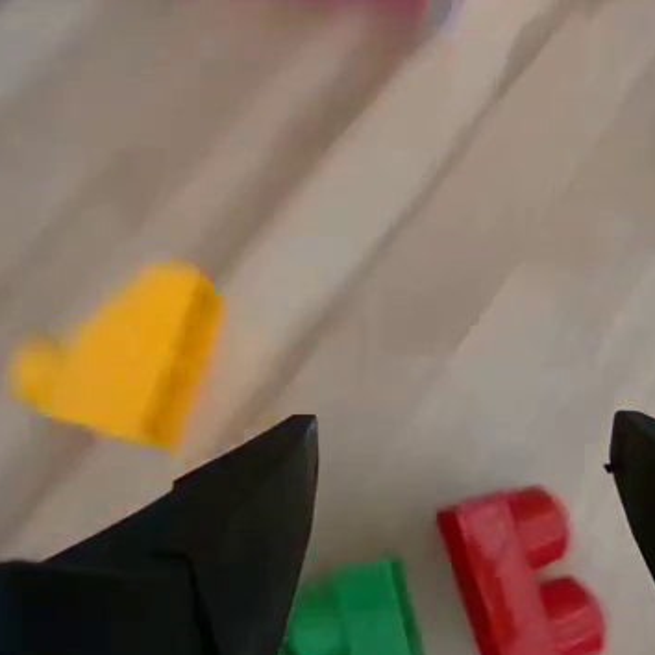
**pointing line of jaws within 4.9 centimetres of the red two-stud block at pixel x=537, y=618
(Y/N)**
N

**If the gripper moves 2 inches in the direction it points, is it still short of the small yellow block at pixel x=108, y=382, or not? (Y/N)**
Y

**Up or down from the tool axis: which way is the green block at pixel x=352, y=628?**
down

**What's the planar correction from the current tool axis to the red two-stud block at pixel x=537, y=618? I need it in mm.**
right by 29 / down by 93

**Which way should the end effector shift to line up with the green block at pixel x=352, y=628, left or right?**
left

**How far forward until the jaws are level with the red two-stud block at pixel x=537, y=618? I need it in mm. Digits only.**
48

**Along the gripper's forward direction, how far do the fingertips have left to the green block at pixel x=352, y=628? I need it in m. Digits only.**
0.044

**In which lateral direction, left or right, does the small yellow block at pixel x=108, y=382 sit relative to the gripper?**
left

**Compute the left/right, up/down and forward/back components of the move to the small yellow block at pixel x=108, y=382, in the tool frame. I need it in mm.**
left by 113 / down by 30 / forward by 88

